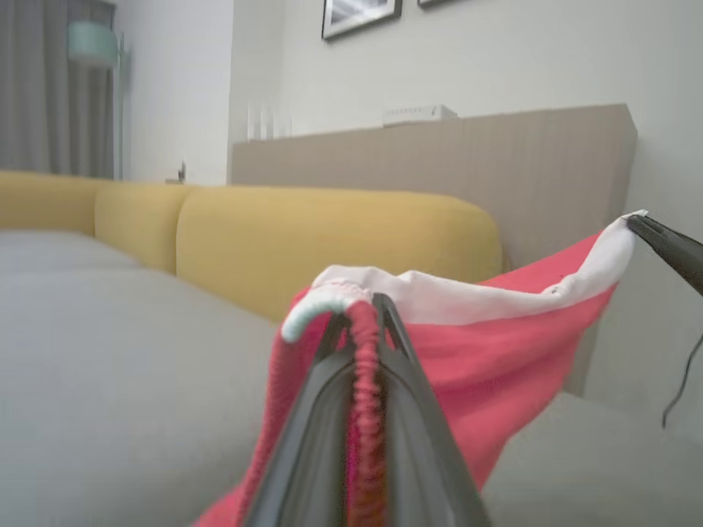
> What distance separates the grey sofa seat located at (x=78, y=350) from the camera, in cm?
58.7
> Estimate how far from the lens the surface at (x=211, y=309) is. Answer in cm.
90.7
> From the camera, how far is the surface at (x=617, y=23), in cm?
89.2
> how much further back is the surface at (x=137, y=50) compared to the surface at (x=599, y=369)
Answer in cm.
157.2
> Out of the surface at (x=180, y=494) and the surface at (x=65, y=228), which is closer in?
surface at (x=180, y=494)
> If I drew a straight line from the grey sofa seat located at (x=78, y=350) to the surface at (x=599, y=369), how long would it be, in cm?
119.6
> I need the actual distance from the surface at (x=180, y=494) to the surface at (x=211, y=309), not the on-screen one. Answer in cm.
57.1
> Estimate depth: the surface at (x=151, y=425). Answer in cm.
42.5
